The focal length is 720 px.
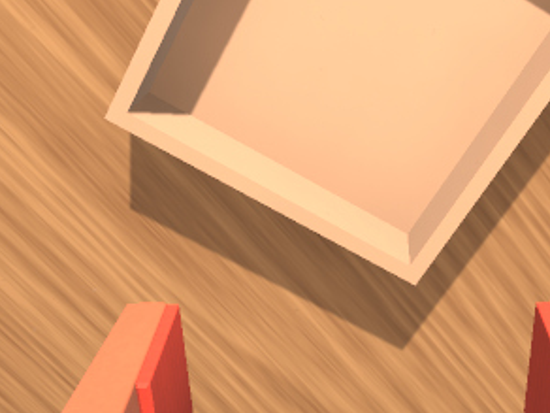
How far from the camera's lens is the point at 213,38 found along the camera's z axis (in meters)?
0.311

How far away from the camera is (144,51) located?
0.287 meters

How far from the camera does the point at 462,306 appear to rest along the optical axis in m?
0.354

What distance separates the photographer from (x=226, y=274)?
14.32 inches

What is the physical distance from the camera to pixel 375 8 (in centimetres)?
29.6

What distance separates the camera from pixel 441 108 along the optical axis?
31.0 cm

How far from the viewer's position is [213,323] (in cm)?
37.7
